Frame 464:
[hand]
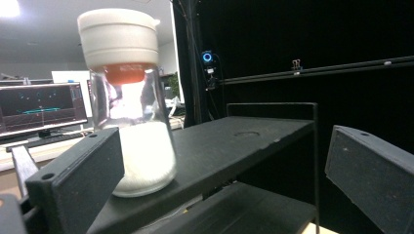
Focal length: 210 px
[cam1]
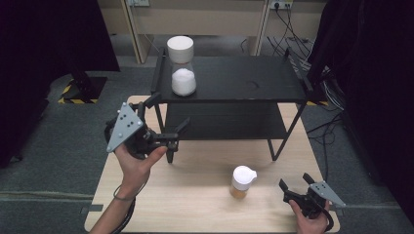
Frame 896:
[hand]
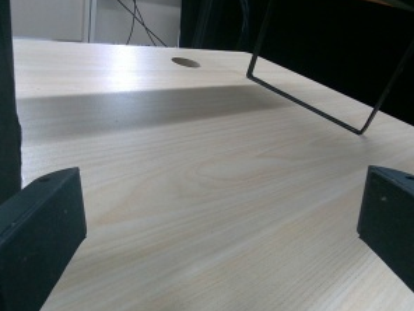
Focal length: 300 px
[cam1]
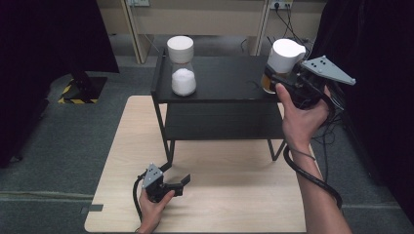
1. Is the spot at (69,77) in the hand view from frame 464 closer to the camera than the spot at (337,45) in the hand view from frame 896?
no
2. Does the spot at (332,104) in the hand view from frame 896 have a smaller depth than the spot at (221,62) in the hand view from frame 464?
yes
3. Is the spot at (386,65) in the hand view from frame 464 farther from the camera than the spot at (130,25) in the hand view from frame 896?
no
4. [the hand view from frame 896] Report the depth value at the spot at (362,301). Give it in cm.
17
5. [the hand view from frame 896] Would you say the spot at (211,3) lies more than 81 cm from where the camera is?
yes
